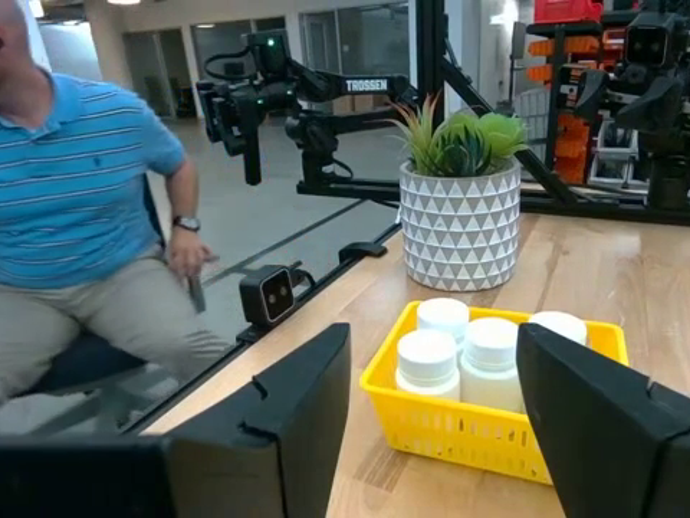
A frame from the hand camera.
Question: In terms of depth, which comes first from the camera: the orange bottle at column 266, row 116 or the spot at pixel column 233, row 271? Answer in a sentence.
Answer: I can't tell, because I don't see any orange bottle.

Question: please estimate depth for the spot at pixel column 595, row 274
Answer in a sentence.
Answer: In this image, the depth of the spot at pixel column 595, row 274 is roughly 50.0 centimeters.

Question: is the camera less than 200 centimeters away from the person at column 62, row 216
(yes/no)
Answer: yes

